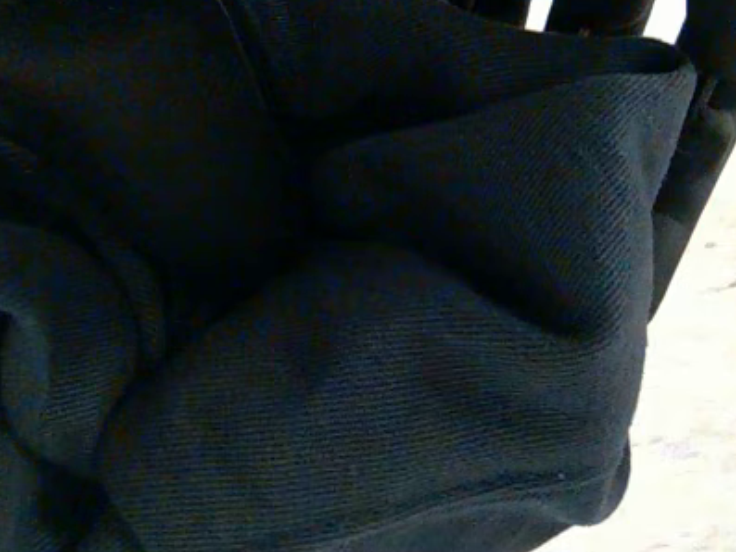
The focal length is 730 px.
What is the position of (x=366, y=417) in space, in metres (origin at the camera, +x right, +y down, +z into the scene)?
(0.000, 0.014, 0.071)

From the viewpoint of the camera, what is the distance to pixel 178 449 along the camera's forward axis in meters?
0.07

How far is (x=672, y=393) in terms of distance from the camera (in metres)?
0.56

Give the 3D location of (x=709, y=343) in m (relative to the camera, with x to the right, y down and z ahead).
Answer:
(0.269, 0.053, 0.566)

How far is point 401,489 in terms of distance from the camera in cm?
7.3

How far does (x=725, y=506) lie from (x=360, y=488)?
616 mm

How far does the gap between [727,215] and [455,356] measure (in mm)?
560

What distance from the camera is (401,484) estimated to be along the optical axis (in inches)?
2.85

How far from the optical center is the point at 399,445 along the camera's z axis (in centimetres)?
7.2

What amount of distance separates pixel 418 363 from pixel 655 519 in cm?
57.4

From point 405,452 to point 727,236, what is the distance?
56.5 cm

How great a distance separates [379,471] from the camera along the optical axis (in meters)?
0.07

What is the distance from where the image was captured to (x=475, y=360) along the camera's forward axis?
0.242 feet

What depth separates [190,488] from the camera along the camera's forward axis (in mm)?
69

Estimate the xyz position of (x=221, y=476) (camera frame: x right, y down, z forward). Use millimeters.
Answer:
(-14, 19, 69)

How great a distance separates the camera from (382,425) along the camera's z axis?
72mm
